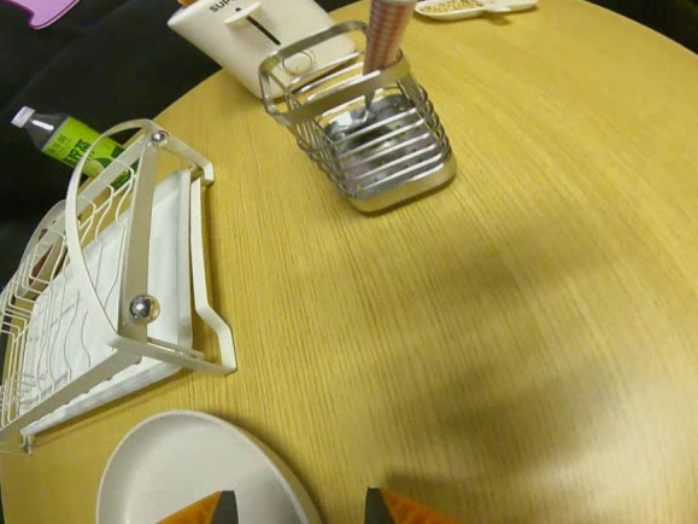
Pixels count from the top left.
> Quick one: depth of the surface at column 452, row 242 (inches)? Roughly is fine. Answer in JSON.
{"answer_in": 8}
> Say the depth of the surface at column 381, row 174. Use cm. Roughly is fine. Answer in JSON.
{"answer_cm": 21}
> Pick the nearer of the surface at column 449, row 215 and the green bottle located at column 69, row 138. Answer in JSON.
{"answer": "surface at column 449, row 215"}
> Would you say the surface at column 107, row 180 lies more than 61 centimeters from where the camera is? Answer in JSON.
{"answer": false}
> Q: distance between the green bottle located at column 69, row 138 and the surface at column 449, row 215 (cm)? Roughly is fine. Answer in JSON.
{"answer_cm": 44}
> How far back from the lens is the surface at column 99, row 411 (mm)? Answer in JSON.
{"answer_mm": 294}
